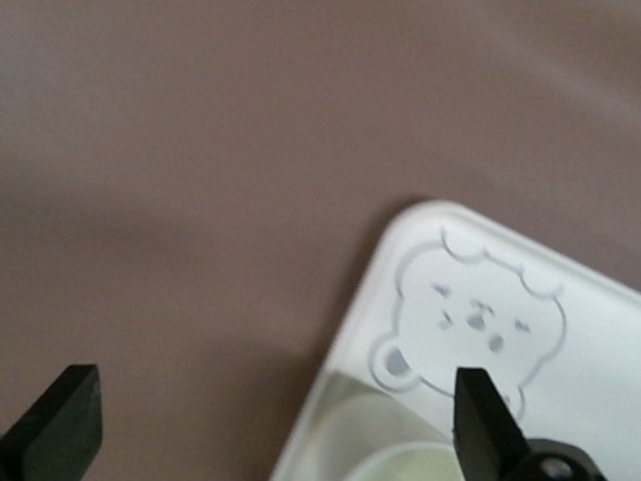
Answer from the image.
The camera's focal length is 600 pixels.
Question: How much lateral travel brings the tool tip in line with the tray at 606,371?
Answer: right 169 mm

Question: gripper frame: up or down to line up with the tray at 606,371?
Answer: down

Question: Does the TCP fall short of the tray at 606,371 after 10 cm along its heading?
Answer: yes

